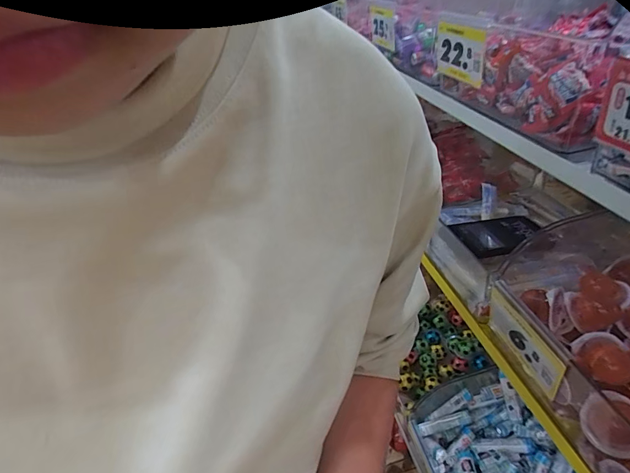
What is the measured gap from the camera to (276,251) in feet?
0.632

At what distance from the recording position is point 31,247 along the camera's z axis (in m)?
0.145

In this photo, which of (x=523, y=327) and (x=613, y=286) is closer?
(x=523, y=327)

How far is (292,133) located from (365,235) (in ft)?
0.253

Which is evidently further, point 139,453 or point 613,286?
point 613,286

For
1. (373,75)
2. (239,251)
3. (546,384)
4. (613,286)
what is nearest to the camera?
(239,251)

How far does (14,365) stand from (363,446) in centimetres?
28.8

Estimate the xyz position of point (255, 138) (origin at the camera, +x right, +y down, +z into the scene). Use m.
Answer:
(-0.028, -0.047, 0.180)

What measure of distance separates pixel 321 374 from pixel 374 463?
169 mm

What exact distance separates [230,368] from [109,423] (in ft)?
0.215

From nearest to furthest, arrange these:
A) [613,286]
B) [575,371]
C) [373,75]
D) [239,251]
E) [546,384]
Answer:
1. [239,251]
2. [373,75]
3. [575,371]
4. [546,384]
5. [613,286]

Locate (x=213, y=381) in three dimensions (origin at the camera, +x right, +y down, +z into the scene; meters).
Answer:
(-0.052, 0.074, 0.191)

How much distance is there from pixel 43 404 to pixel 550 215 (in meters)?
0.643

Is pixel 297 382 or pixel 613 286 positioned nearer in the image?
pixel 297 382

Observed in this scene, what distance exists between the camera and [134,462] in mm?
196

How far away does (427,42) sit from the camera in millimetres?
561

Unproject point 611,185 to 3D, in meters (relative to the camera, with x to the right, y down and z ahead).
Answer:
(0.237, -0.041, 0.299)

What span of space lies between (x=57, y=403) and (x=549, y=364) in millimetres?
376

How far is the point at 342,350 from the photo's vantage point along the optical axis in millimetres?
242

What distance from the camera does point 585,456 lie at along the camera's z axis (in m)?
0.340

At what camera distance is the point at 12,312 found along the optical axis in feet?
0.503

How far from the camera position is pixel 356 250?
0.227 m

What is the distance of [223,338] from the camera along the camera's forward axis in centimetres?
18.6
